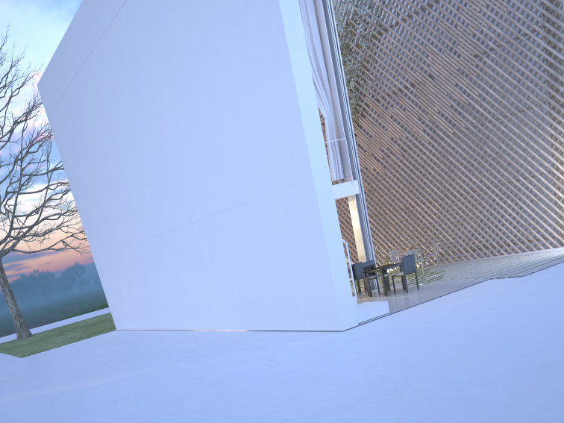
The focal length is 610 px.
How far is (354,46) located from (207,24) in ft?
13.6

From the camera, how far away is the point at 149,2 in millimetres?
8145

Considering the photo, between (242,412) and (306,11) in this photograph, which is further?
(306,11)

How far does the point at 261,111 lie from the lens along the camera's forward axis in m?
6.63

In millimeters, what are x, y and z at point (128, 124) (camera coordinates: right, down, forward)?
(-2074, -1069, 9450)

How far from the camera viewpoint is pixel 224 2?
684cm

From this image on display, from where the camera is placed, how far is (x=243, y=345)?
6655 millimetres

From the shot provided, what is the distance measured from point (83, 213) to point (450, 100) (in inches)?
260

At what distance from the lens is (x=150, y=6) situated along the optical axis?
26.7 feet

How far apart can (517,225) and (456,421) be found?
6.59 meters

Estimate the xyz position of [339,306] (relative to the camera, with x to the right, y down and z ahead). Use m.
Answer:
(0.56, 0.85, 6.07)

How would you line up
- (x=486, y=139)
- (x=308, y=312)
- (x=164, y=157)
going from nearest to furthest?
(x=308, y=312), (x=164, y=157), (x=486, y=139)

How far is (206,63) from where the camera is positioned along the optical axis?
7.34 meters

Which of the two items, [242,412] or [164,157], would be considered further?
[164,157]

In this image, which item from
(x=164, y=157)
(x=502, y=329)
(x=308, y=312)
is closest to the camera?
(x=502, y=329)

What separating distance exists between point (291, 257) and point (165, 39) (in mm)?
2894

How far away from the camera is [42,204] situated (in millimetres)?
16017

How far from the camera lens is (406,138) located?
10364 mm

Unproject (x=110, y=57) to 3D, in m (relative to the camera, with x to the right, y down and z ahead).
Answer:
(-2.23, -1.84, 9.43)

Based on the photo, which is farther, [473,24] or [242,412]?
[473,24]

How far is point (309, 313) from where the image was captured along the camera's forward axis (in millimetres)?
6490

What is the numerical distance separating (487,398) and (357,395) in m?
0.85

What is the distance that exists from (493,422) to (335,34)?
6.78 meters
